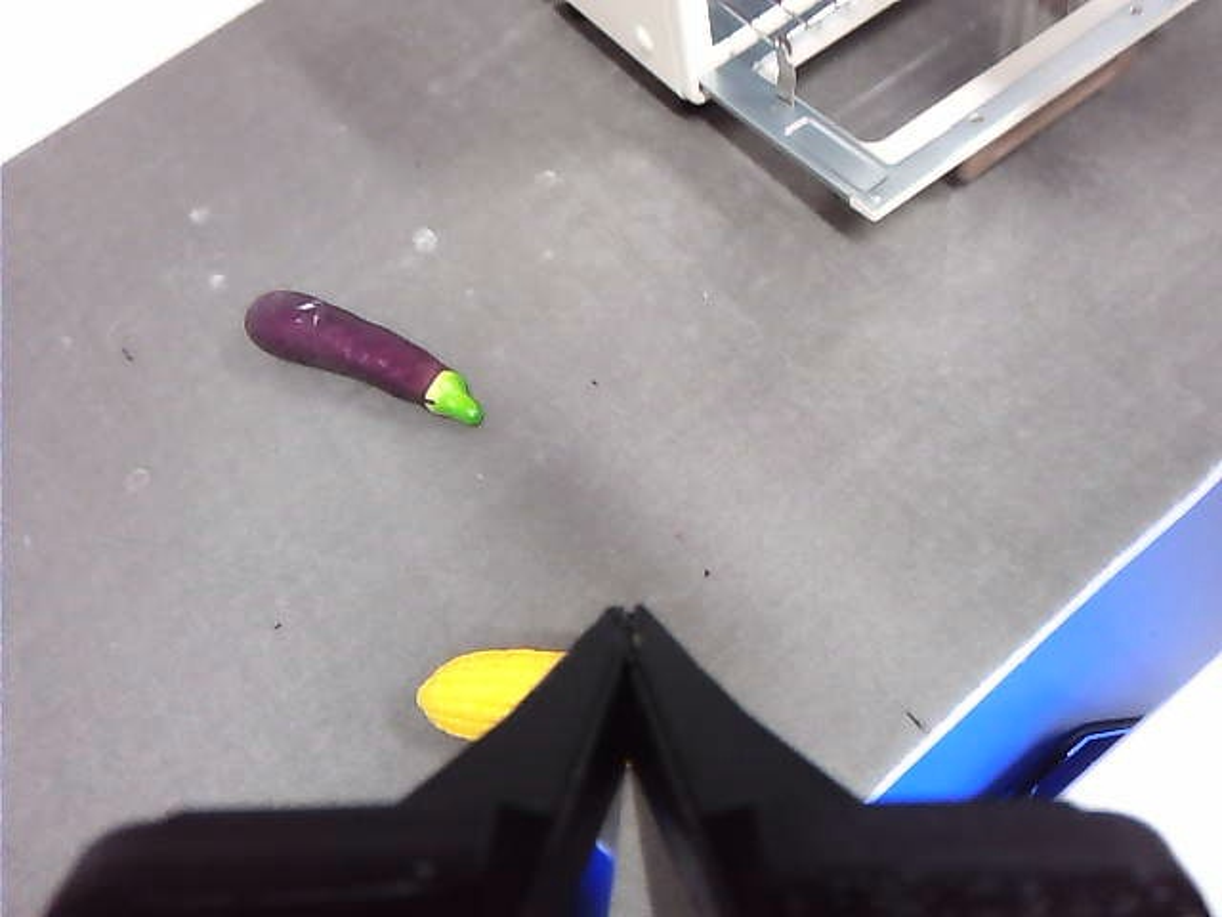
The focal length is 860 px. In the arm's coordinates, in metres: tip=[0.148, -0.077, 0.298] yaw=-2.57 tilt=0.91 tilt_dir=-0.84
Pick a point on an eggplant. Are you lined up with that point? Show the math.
Eggplant: pixel (352, 352)
Spot straight below the gripper: (766, 873)
Error right in the image ≈ -0.212 m
Error up in the image ≈ 0.272 m
Image right, in the arm's axes = (cos(yaw), sin(yaw)) = (cos(-2.57), sin(-2.57)) = (-0.841, -0.541)
Image up, in the arm's axes = (-sin(yaw), cos(yaw)) = (0.541, -0.841)
Move = error right * image right + error up * image up = -0.212 * (-0.841, -0.541) + 0.272 * (0.541, -0.841) = (0.325, -0.114) m
Target = tip + move = (0.148, -0.077) + (0.325, -0.114) = (0.473, -0.191) m
Distance to move = sqrt(0.325^2 + (-0.114)^2) = 0.344 m
Lined up (within 0.02 m)? 0.344 >= 0.02, so no
